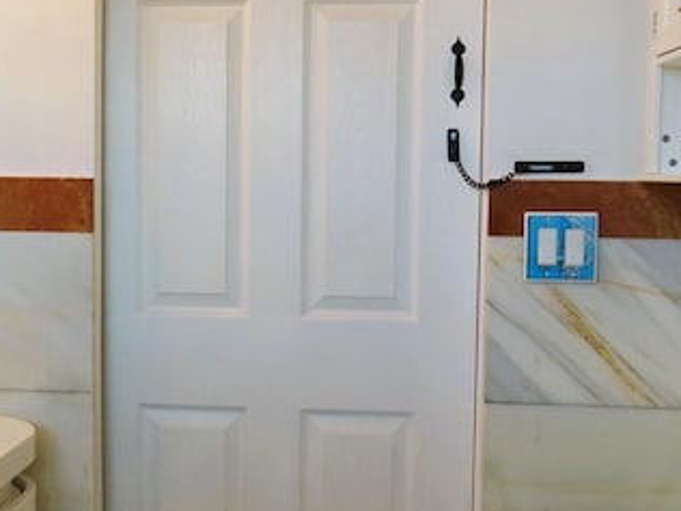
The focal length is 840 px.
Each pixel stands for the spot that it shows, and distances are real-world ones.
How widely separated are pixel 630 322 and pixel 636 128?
0.36m

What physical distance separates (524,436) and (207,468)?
2.09 ft

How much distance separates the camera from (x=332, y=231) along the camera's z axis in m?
1.71

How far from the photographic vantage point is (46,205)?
5.19ft

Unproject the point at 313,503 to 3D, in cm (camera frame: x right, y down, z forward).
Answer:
(-6, 51, 175)

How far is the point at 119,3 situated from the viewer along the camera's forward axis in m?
1.68

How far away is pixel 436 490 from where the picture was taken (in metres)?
1.74

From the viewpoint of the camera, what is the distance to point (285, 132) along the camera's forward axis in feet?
5.56

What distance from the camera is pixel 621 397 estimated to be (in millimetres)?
1649

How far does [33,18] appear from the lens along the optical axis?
5.14 feet

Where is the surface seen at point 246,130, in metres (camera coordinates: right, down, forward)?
(-0.19, -0.25, 1.70)

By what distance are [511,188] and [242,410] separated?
0.70m

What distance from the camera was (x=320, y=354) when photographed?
5.66 ft

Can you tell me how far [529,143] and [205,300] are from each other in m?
0.70

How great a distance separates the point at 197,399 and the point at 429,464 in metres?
0.49

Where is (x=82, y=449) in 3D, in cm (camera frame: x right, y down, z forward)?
(-51, 38, 162)

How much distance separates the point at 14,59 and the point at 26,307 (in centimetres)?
48

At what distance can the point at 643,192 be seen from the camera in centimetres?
162
